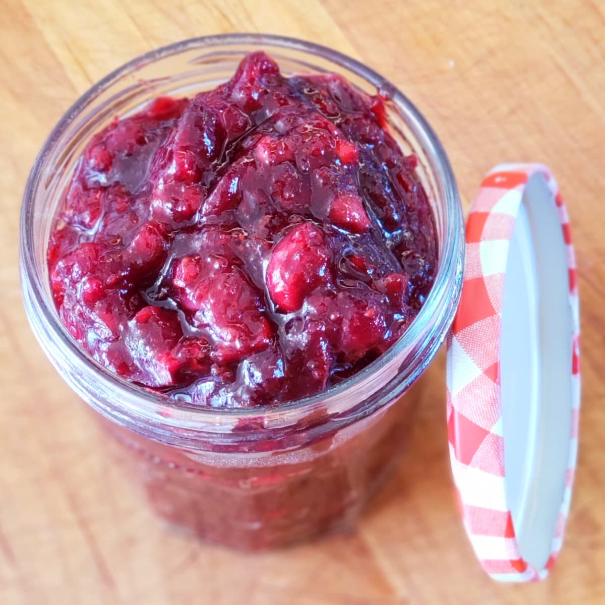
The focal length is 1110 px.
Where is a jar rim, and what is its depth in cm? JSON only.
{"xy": [280, 411], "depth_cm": 17.8}
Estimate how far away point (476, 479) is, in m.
0.20
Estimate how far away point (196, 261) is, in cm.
18.6
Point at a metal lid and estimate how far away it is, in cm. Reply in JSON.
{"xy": [517, 372], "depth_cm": 23.1}
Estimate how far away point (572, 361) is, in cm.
24.2
